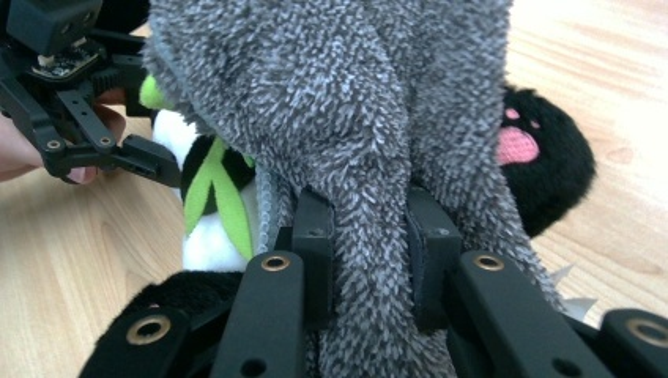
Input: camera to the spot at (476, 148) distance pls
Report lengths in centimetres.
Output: 8.7 centimeters
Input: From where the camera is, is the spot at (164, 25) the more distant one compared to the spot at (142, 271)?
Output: no
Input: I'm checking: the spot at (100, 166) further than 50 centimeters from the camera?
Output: no
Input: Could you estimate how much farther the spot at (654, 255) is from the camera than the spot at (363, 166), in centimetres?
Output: 9.3 centimeters
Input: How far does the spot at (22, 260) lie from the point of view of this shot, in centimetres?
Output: 27.4 centimeters
